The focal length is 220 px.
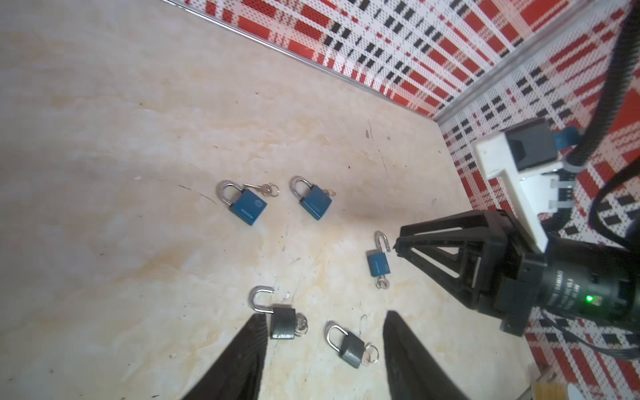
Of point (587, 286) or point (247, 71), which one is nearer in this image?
point (587, 286)

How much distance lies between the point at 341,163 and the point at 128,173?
0.325 metres

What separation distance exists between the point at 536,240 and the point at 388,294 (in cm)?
25.3

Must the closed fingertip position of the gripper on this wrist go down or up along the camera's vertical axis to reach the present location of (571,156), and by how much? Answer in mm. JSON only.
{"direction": "up", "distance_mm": 79}

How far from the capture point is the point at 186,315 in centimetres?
23.6

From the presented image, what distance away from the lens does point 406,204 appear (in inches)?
20.13

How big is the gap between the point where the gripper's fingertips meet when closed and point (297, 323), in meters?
0.215

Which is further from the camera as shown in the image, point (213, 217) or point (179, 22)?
point (179, 22)

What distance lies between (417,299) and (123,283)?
0.425 metres

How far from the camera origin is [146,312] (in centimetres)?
22.1

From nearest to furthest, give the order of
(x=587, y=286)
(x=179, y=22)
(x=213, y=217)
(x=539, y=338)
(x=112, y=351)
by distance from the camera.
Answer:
(x=587, y=286)
(x=112, y=351)
(x=213, y=217)
(x=179, y=22)
(x=539, y=338)

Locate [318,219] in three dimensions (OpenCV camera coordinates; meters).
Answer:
(-0.010, 0.033, 0.361)

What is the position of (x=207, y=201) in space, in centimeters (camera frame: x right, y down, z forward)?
(-15.2, 0.4, 29.2)

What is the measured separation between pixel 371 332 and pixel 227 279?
0.221 metres

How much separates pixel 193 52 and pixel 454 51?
0.650 metres

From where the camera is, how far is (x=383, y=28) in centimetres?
54.9

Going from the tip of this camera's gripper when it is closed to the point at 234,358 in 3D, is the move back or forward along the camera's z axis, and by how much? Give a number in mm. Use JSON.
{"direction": "back", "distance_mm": 27}

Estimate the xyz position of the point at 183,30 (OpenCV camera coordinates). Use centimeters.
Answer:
(-23.8, -26.3, 37.9)

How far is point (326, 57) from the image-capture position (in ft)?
1.933

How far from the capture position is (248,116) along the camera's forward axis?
0.379 metres

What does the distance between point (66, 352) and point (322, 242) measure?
0.276 meters

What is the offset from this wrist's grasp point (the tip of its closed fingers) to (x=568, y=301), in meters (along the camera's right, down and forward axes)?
(0.179, 0.020, 0.071)

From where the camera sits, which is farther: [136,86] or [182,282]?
[136,86]

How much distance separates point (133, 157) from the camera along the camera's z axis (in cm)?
26.8

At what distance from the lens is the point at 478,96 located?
29.10 inches

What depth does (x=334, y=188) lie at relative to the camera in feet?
1.363

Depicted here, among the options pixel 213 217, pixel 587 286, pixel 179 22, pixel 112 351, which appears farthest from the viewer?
pixel 179 22
